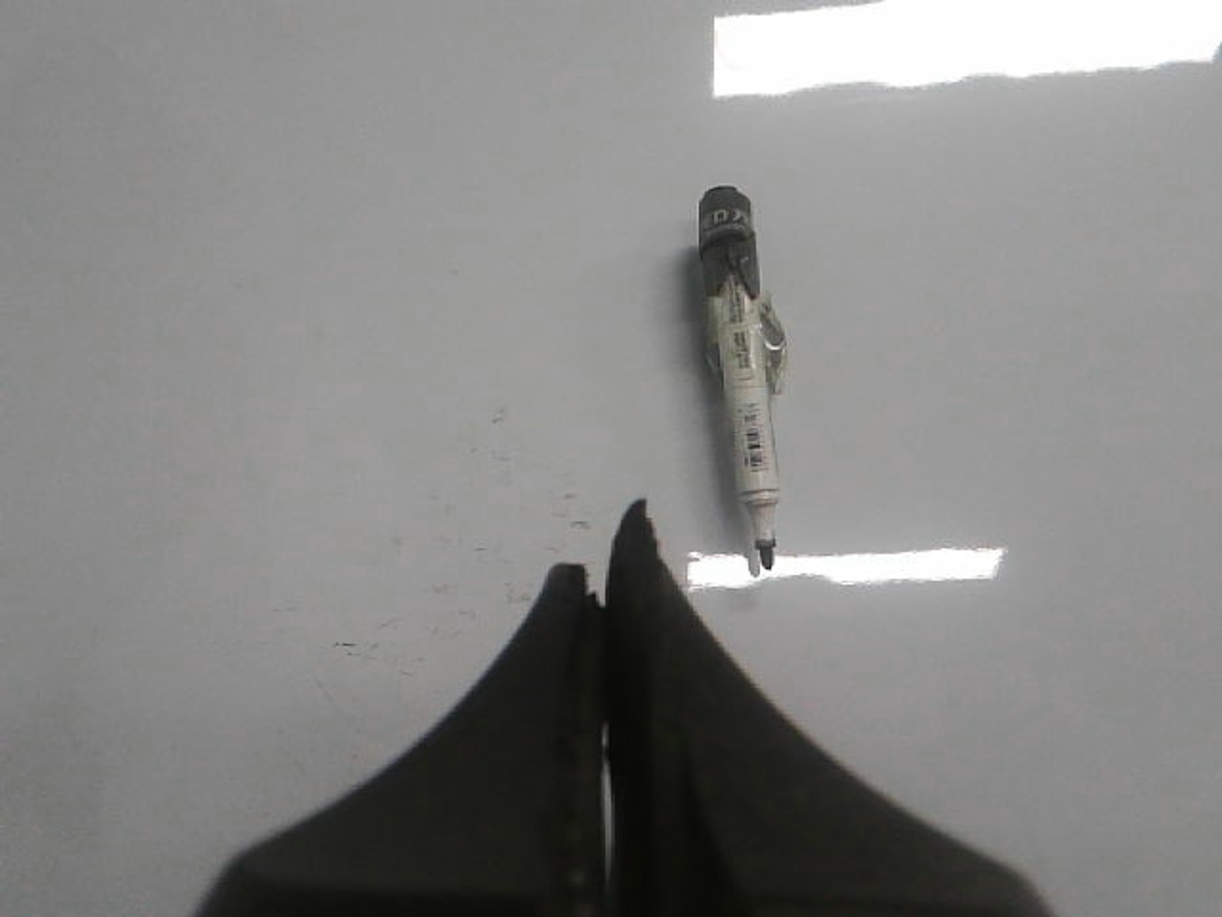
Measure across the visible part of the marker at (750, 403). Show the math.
True size ≈ 13.3 cm
Edge pixels: (734, 189), (762, 564)
Size in pixels = √((762 - 734)² + (564 - 189)²) = 376 px
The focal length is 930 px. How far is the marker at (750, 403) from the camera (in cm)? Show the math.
Distance = focal length × true size / size in pixels = 930 × 13.3 / 376 = 32.9 cm
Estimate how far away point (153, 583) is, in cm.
33.7
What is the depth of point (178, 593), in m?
0.336
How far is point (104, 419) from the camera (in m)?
0.349
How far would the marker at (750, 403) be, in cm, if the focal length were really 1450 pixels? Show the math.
Distance = focal length × true size / size in pixels = 1450 × 13.3 / 376 = 51.3 cm
